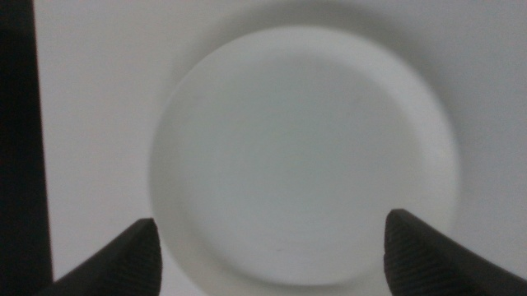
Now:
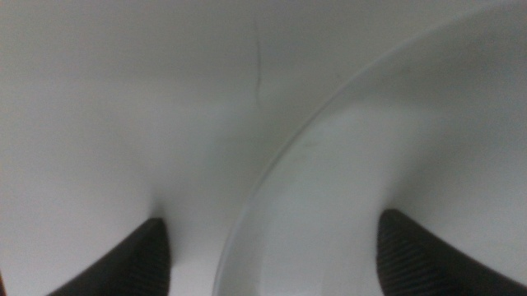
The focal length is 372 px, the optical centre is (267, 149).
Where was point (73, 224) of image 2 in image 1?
[93, 140]
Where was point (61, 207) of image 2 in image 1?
[88, 131]
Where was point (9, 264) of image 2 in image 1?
[58, 160]
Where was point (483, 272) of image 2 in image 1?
on the gripper
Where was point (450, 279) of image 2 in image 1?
on the gripper
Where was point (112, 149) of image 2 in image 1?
[115, 103]
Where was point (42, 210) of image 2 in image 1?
[79, 132]
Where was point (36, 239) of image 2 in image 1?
[74, 147]
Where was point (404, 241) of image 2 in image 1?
on the gripper
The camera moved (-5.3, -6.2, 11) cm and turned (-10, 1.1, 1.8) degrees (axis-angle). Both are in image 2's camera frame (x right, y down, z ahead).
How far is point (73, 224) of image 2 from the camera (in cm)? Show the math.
In image 1: (93, 140)
Lens distortion: small
Corrected for the turn = (93, 140) rotated by (10, -1.1, -1.8) degrees = (80, 80)
Shift in y = 80 - 224 = -144 px
Pixels from centre = 80 - 149 = -69 px
Depth = (focal length · move down - pixels from centre · move ahead) / shift = (372 · (-6.2) - (-69) · 11) / (-144) = (-2306.4 - (-759)) / (-144) = -1547.4 / (-144) = 10.7 cm
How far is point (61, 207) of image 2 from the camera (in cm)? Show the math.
In image 1: (88, 131)
Lens distortion: small
Corrected for the turn = (88, 131) rotated by (10, -1.1, -1.8) degrees = (73, 70)
Shift in y = 70 - 207 = -137 px
Pixels from centre = 70 - 149 = -79 px
Depth = (focal length · move down - pixels from centre · move ahead) / shift = (372 · (-6.2) - (-79) · 11) / (-137) = (-2306.4 - (-869)) / (-137) = -1437.4 / (-137) = 10.5 cm
